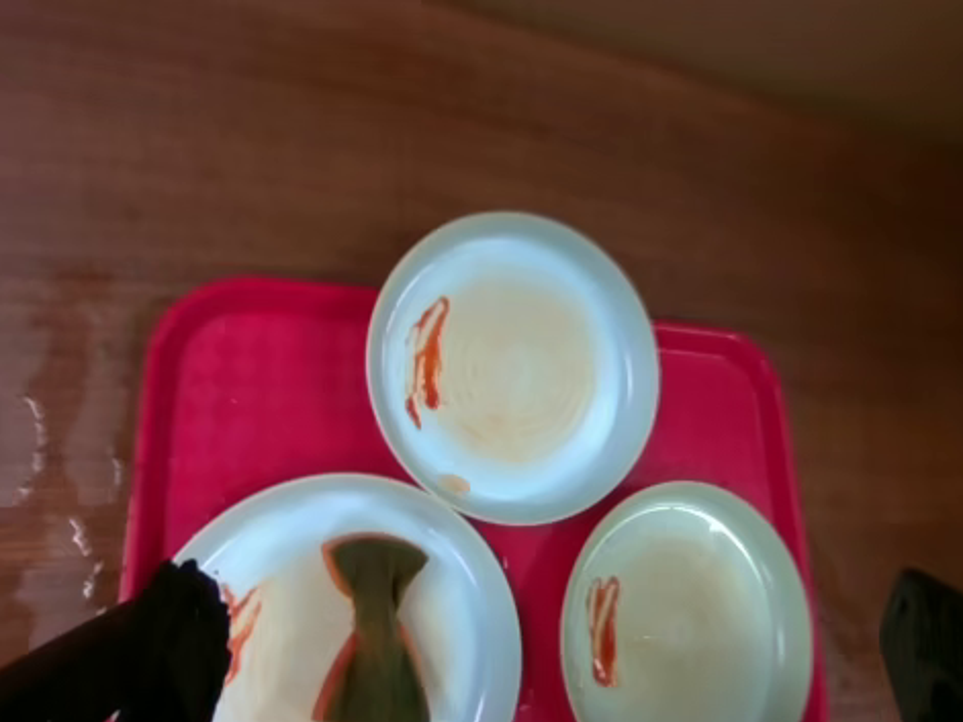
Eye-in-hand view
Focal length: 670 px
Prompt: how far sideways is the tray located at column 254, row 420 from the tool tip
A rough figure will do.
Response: Left 16 cm

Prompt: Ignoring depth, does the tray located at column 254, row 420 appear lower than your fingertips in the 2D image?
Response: No

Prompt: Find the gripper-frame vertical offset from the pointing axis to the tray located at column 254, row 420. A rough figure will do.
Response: Down 10 cm

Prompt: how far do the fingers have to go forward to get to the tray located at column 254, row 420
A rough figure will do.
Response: 23 cm

